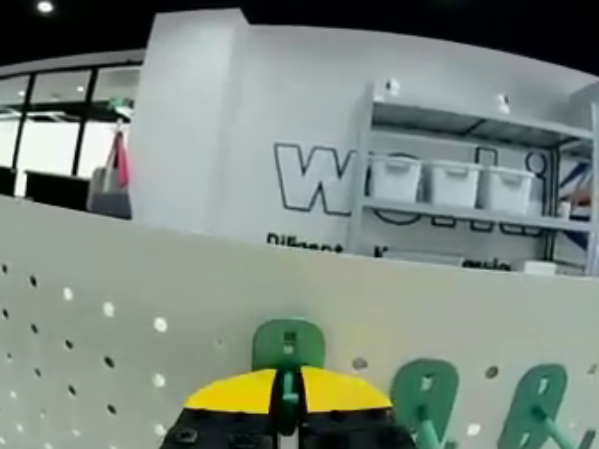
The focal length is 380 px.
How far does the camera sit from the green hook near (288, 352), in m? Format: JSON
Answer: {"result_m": 0.13}
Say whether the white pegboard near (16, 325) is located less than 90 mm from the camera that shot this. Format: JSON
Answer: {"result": false}
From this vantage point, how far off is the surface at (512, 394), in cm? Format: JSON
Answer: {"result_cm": 12}
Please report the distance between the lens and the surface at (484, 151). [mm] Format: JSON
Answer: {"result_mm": 2425}
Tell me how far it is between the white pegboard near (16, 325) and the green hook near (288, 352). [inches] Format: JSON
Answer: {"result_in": 6}
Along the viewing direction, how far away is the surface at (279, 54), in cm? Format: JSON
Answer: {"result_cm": 260}
